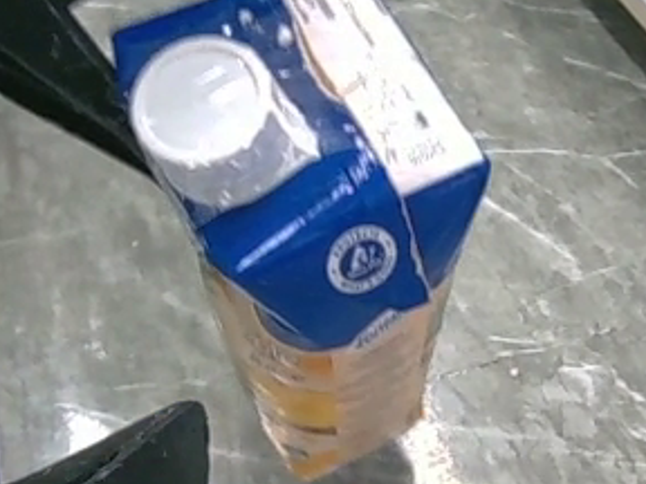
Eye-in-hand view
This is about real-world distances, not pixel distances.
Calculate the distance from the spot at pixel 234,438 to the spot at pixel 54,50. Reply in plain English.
approx 27.4 centimeters
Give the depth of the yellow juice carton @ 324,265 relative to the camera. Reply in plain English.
It's 18.6 centimeters away.
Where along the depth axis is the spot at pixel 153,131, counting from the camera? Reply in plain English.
That's 18.4 centimeters.
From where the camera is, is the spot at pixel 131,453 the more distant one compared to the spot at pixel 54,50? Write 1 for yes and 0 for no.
0
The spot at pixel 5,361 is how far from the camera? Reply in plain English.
The camera is 47.2 centimeters from the spot at pixel 5,361.
